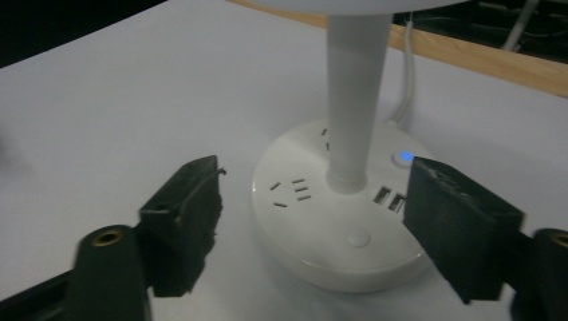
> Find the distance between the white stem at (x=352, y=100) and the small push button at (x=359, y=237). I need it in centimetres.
7.0 cm.
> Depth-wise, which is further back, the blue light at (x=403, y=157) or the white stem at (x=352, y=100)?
The blue light.
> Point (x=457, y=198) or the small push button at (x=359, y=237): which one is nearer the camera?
Point (x=457, y=198).
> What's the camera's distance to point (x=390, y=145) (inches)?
7.4 in.
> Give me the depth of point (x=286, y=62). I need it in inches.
12.8 in.
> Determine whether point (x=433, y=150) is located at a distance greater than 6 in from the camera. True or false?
True.
